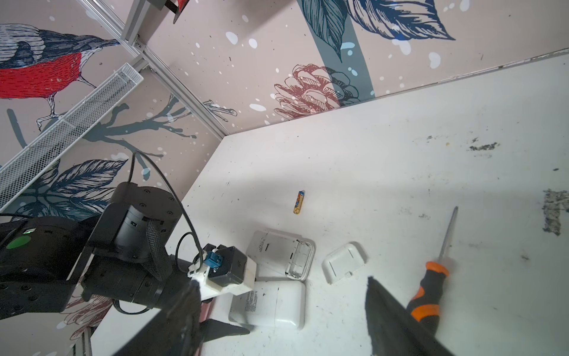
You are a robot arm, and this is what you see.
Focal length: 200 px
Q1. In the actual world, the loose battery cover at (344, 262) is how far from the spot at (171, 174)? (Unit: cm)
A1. 70.7 centimeters

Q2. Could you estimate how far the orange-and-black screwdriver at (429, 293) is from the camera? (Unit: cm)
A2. 19.4 centimeters

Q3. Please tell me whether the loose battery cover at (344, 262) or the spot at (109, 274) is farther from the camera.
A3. the loose battery cover at (344, 262)

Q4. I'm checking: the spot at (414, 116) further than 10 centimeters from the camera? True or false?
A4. true

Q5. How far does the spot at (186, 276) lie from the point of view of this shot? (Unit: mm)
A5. 254 millimeters

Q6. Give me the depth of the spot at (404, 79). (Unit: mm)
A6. 406 millimeters

